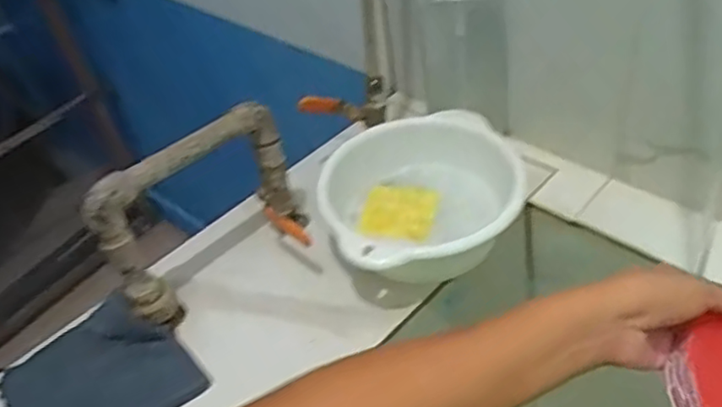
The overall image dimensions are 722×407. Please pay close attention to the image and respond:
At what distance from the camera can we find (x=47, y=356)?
0.634 m

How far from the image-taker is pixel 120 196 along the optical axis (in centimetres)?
55.1

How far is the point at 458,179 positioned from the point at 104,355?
0.408 meters

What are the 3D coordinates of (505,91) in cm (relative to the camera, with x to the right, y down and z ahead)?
(16.9, -13.0, 74.7)

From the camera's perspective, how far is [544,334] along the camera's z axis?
36.6 centimetres

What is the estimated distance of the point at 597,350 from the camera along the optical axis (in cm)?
37.6

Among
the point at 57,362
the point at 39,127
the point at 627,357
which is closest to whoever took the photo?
the point at 627,357

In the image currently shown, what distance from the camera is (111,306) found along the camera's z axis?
62.8cm

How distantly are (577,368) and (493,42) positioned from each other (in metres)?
0.423

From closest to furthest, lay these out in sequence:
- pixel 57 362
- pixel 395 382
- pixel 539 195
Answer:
pixel 395 382 → pixel 57 362 → pixel 539 195

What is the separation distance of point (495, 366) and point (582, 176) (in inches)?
16.79

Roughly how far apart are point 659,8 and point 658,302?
327mm

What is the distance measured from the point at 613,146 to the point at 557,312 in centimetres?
38.6

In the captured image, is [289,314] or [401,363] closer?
[401,363]

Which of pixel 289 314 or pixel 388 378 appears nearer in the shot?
pixel 388 378

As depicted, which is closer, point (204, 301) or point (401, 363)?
point (401, 363)

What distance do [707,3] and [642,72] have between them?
93 mm

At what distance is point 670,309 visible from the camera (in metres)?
0.383

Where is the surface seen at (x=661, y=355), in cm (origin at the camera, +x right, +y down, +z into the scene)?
(19.8, 10.0, 41.3)

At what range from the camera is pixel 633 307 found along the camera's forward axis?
372mm

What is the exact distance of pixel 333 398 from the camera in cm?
33.6

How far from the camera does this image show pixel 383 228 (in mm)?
665

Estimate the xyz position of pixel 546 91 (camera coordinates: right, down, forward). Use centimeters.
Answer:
(20.8, -12.5, 71.5)
